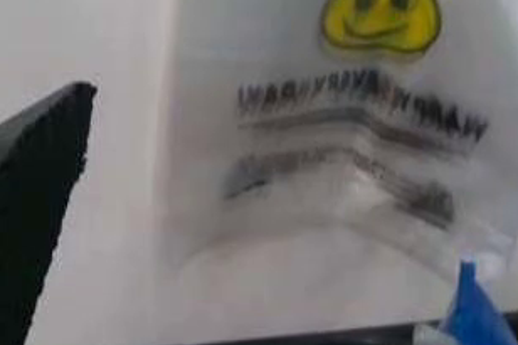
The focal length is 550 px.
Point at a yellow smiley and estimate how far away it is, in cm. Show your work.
Location: (382, 9)
Edge pixels: (325, 5), (438, 5)
Size in the image = 438 - 325 = 113 px
Physical size ≈ 8.9 cm
Depth = focal length × physical size / size in the image = 550 × 8.9 / 113 = 43.3 cm
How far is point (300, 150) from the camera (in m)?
0.470
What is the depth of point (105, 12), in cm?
38.3
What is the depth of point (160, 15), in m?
0.395
